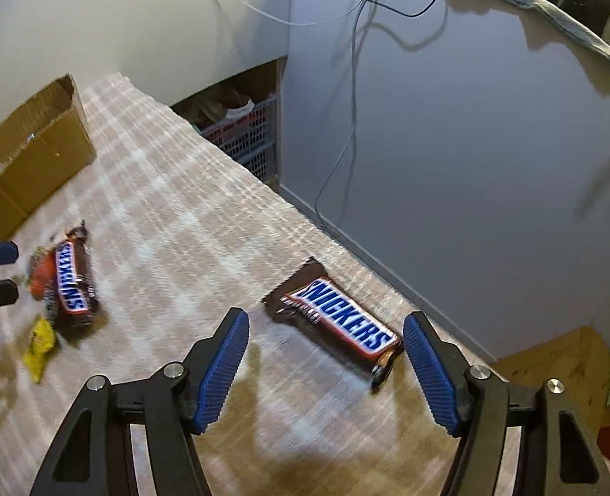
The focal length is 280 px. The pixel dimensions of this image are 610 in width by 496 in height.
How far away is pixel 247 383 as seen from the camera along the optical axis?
138 mm

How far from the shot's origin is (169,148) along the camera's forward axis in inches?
8.69

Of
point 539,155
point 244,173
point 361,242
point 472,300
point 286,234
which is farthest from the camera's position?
point 361,242

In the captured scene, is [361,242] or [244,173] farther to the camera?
[361,242]

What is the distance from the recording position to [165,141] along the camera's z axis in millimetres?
225

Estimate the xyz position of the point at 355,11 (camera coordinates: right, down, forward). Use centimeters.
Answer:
(8.7, -44.8, 39.4)

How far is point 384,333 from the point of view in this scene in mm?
134

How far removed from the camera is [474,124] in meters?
0.39

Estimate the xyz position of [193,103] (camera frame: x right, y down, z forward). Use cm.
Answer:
(-31.6, -39.7, 67.2)

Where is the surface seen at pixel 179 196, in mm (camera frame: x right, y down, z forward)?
(-94, -38, 196)

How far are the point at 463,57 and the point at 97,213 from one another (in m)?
0.52

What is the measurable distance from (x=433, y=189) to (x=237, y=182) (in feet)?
1.58

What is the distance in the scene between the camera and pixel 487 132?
382 millimetres

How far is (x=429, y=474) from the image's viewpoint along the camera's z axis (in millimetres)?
111

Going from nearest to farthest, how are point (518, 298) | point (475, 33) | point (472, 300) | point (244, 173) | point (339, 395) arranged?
point (339, 395) < point (244, 173) < point (475, 33) < point (518, 298) < point (472, 300)

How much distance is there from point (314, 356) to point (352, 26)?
22.41 inches

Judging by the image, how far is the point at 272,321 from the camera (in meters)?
0.16

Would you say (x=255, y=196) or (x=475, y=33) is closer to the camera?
(x=255, y=196)

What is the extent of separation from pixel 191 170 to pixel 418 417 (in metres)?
0.23

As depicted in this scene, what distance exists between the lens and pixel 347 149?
2.212ft

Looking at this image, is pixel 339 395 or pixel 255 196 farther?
pixel 255 196

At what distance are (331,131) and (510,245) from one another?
0.50 meters

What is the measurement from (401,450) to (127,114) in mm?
389
